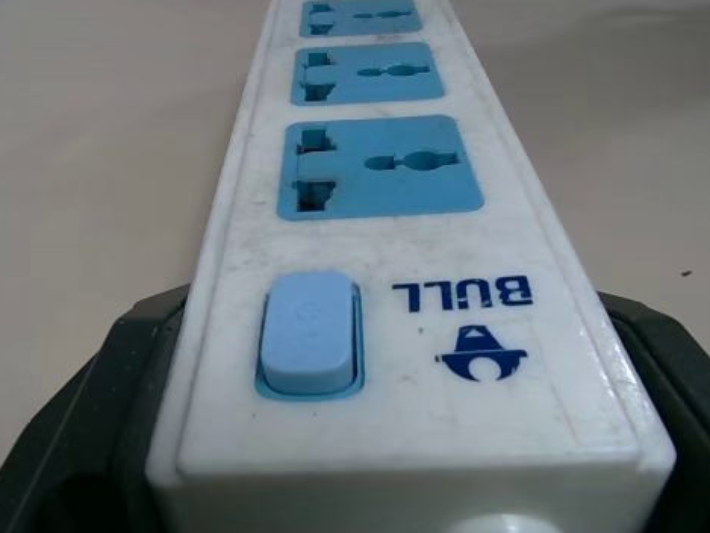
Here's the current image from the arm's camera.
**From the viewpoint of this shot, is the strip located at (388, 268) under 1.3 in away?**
No

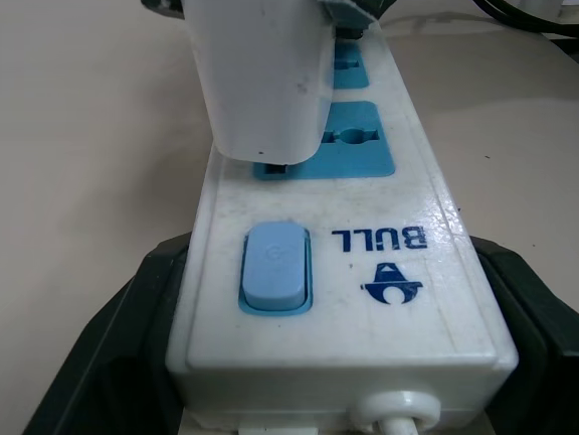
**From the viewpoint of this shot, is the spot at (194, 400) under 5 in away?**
Yes

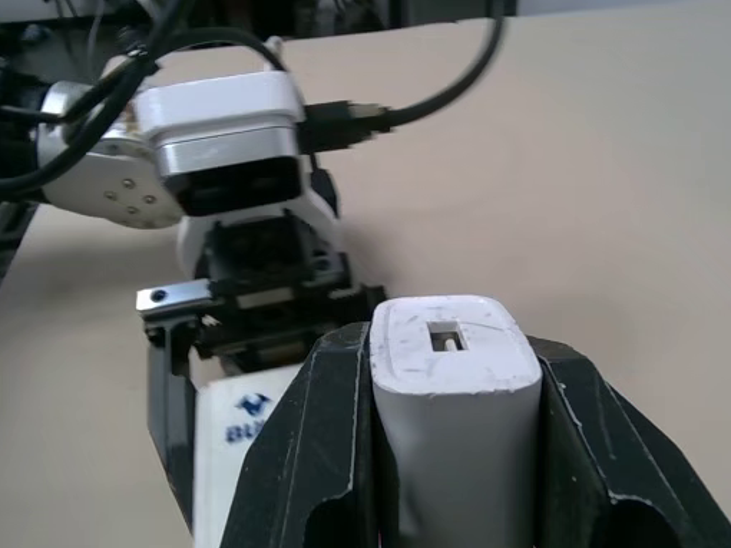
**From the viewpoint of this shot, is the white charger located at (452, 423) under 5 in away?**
Yes

